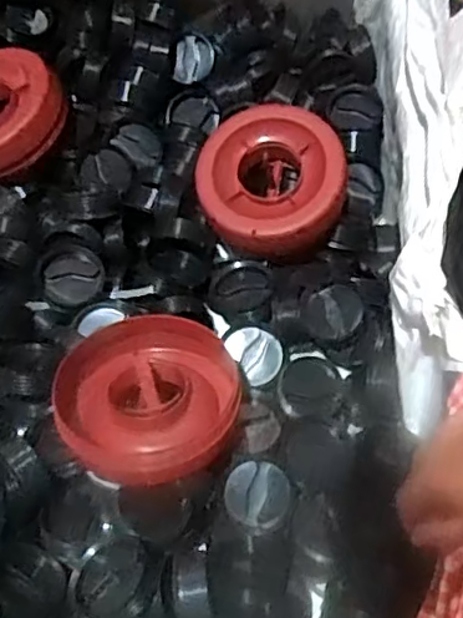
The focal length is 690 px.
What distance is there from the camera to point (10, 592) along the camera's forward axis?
1.796 ft

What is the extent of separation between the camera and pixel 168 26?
91.4 centimetres

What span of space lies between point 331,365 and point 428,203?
186 mm

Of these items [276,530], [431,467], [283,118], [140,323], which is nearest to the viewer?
[431,467]

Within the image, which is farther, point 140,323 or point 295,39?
point 295,39

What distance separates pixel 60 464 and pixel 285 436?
20.8cm

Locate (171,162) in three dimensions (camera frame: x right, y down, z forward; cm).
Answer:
(-7.0, -16.9, 82.5)

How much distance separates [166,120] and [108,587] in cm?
54.8

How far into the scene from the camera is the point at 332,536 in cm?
60.5

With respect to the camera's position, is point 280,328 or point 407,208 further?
point 280,328

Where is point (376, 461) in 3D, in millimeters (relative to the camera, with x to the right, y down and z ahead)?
(138, 145, 646)

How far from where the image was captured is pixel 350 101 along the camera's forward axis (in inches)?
34.11

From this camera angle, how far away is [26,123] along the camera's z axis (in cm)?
77.7

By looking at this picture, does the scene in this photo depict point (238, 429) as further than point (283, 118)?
No

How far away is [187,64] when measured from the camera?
0.926 meters

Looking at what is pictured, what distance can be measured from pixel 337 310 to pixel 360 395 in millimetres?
91

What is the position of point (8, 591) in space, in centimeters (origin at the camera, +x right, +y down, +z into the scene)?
(-18.0, 22.7, 54.8)

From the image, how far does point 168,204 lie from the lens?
0.775 metres

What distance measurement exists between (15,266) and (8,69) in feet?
0.779

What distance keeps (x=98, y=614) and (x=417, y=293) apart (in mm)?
362

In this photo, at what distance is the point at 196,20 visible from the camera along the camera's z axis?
91.4 cm

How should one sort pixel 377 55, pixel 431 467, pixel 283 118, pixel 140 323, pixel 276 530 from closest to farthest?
pixel 431 467
pixel 276 530
pixel 140 323
pixel 283 118
pixel 377 55

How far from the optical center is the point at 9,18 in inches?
35.63
